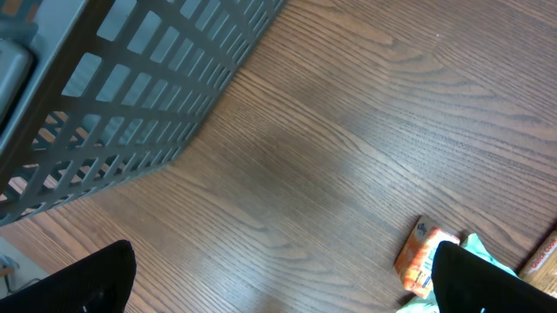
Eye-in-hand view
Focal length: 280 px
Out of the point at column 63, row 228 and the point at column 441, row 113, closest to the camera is the point at column 441, row 113.
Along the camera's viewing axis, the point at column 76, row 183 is 0.212 meters out.
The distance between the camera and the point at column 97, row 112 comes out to 0.173 meters.
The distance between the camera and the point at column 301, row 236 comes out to 0.367 meters.
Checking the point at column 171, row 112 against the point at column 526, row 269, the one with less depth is the point at column 171, row 112.
